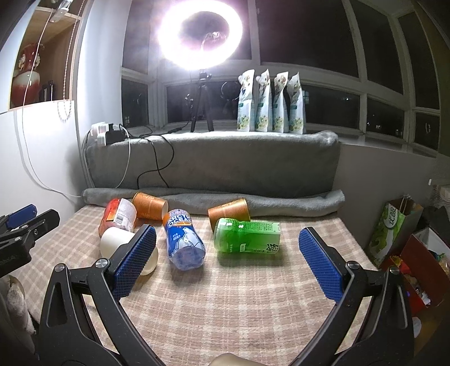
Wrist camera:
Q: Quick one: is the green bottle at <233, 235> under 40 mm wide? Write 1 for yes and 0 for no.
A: 0
